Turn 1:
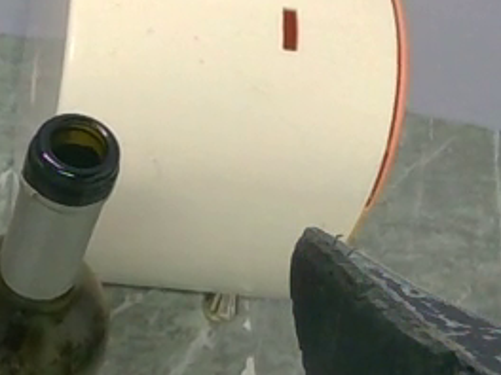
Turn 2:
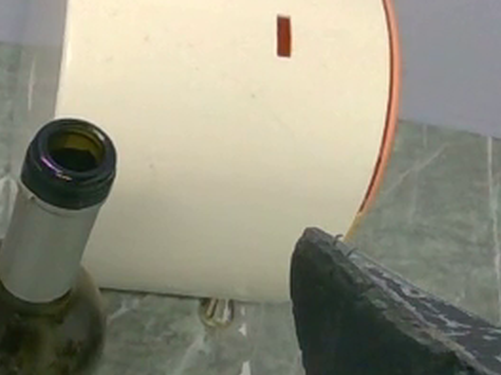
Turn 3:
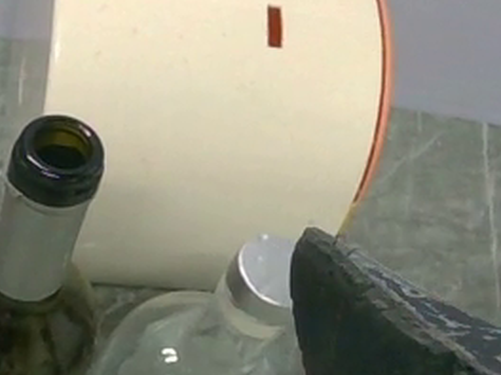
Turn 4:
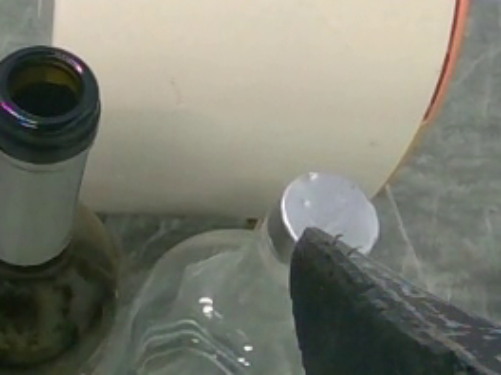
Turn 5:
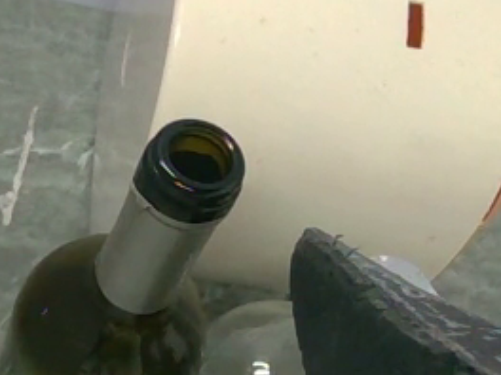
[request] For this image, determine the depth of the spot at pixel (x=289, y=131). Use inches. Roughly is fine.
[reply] 14
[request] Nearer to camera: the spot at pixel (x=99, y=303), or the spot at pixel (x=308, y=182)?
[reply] spot at pixel (x=99, y=303)
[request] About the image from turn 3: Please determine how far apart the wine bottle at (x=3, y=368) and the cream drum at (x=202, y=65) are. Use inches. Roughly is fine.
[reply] 7
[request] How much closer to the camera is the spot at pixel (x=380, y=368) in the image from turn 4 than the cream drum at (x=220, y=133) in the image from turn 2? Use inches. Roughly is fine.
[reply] 11
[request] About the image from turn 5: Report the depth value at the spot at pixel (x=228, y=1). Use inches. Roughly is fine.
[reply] 14
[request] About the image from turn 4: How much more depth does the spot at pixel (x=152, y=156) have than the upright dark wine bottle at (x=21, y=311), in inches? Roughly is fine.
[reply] 4
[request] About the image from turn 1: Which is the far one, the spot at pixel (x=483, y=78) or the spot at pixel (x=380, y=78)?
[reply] spot at pixel (x=483, y=78)
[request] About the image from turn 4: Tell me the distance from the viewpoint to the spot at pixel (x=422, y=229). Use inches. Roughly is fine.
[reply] 23
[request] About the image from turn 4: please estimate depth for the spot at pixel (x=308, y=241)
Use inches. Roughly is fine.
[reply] 6
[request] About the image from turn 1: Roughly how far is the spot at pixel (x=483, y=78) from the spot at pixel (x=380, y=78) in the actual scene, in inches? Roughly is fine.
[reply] 16
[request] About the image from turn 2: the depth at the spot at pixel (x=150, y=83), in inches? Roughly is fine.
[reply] 15
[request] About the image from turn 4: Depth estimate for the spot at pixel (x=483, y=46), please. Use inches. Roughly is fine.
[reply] 27
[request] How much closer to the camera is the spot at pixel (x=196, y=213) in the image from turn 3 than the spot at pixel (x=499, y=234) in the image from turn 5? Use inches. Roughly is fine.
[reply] 10
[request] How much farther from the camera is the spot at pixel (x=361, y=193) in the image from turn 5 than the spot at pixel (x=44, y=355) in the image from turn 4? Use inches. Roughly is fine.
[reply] 5
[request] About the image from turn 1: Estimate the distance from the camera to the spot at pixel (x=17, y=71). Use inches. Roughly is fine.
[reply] 26
